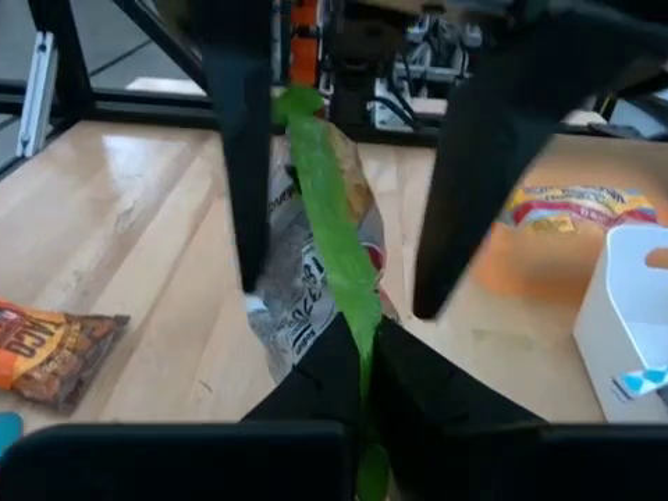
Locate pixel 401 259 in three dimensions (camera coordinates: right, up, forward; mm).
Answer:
(58, -8, 395)

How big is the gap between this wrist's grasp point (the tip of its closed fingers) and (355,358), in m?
0.030

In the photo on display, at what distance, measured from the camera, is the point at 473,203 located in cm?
10.8

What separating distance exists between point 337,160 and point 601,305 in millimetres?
258

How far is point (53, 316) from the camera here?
0.972ft

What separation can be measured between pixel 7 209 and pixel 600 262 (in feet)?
1.657

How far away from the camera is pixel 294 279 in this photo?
10.7cm

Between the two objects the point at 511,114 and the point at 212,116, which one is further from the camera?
the point at 212,116

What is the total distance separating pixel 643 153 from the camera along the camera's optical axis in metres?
0.474

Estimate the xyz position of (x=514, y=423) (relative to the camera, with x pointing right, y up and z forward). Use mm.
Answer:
(23, -22, 57)

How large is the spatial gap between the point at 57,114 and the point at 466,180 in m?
0.622

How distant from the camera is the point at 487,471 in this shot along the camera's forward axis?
4.5cm

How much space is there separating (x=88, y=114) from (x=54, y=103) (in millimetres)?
40

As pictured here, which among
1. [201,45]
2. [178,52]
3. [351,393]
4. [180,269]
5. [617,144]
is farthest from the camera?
[178,52]

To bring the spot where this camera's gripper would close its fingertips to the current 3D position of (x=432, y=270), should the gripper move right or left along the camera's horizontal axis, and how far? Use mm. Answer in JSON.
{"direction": "right", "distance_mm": 18}

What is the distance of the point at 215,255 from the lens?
0.384m

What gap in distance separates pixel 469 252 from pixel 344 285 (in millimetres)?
35

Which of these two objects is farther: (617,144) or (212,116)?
(212,116)

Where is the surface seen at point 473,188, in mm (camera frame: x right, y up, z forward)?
(33, 15, 107)

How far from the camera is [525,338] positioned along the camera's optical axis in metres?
0.330

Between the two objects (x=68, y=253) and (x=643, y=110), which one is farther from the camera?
(x=643, y=110)

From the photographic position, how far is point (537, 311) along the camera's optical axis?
354 mm

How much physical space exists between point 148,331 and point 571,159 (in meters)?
0.444

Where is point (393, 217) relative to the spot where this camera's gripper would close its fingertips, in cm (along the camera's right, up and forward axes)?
(5.2, 5.1, 33.8)

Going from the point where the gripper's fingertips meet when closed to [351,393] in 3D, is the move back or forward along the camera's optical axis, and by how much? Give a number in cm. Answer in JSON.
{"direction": "back", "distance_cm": 4.2}

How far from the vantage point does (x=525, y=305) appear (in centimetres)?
35.8

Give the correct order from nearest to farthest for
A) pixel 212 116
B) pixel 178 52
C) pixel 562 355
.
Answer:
pixel 562 355 → pixel 178 52 → pixel 212 116
